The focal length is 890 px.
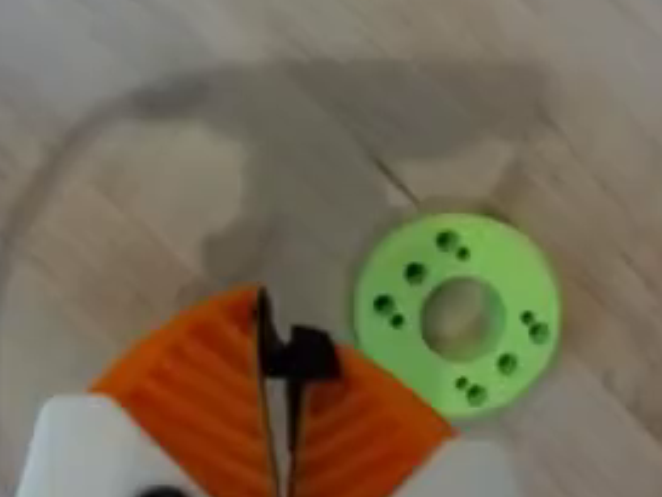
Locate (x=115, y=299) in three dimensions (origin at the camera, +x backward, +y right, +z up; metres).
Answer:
(-0.378, -0.094, -0.022)

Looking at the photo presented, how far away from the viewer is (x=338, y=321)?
1.291 feet

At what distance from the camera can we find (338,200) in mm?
385

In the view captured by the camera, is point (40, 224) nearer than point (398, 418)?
No

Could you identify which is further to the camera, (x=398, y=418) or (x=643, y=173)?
(x=643, y=173)

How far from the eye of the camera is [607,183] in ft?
1.318

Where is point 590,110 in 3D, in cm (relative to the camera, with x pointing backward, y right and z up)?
(-39.5, 11.1, 5.9)

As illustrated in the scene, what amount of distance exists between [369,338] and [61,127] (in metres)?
0.156

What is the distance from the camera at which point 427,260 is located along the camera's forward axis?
14.76 inches

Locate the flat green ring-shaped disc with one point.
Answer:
(457,313)

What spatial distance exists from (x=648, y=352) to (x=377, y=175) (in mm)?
152

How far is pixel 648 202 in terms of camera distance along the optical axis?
15.98 inches

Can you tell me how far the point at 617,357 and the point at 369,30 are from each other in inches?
7.32

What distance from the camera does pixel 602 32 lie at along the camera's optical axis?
0.391 meters

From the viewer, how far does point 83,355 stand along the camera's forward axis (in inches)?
14.95

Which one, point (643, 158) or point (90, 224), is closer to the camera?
point (90, 224)

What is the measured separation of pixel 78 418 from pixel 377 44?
0.833 ft

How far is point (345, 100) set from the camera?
0.379 meters
